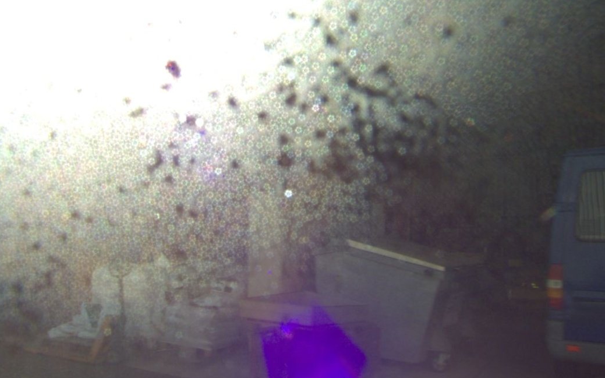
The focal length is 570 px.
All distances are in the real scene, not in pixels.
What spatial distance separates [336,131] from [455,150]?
3.99 meters

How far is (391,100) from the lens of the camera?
46.8ft

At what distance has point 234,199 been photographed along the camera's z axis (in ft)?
36.0

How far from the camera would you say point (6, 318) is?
7472 millimetres

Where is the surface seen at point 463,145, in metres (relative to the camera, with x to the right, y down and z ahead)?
(4.78, -1.23, 17.97)

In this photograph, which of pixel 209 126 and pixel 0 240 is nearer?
pixel 0 240

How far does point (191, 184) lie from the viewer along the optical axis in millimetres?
9788

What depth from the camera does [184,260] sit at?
9556 mm

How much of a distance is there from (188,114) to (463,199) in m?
9.16

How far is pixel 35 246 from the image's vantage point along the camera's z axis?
8462mm

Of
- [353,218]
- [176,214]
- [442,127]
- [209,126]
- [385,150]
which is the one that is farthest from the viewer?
[385,150]

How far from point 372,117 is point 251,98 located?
3.36 meters

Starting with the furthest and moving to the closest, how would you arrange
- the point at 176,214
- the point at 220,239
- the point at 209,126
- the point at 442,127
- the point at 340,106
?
the point at 209,126 > the point at 442,127 > the point at 340,106 > the point at 220,239 > the point at 176,214

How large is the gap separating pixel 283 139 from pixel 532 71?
27.9 ft

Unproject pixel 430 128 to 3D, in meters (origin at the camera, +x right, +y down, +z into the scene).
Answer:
(3.50, -1.60, 16.46)

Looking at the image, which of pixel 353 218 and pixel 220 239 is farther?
pixel 220 239

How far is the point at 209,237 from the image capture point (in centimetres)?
1022

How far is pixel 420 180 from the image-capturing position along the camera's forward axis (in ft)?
64.8

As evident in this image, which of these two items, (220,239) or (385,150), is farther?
(385,150)

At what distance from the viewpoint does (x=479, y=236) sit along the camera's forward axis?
16504 millimetres

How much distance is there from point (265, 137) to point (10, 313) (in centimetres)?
1083

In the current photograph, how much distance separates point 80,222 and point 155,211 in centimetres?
124

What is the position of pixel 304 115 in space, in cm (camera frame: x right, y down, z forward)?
(2, -187, 1530)
